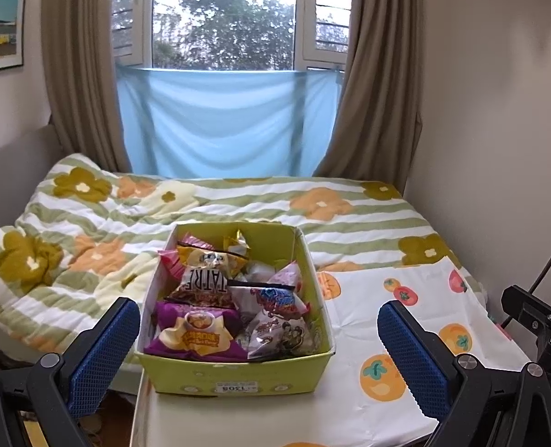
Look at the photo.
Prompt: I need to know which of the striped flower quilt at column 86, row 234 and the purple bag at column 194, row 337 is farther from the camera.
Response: That would be the striped flower quilt.

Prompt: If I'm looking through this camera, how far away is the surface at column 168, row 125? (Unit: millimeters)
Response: The depth is 1515 millimetres.

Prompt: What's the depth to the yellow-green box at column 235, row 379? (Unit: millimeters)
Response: Roughly 314 millimetres from the viewpoint.

